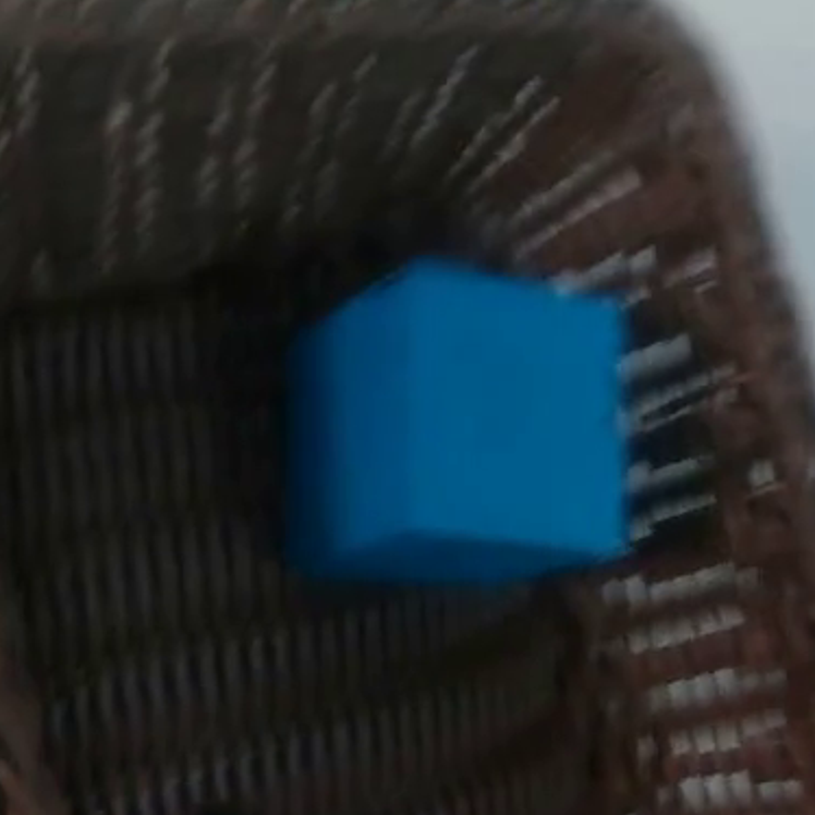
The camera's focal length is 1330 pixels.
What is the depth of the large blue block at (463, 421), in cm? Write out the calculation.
Real size ≈ 6.6 cm
Edge pixels: (288, 421), (624, 421)
Apparent size = 624 - 288 = 336 px
Distance from the camera = focal length · real size / apparent size = 1330 · 6.6 / 336 = 26.1 cm
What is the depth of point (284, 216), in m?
0.29
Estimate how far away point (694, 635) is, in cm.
29.4
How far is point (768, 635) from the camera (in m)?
0.28
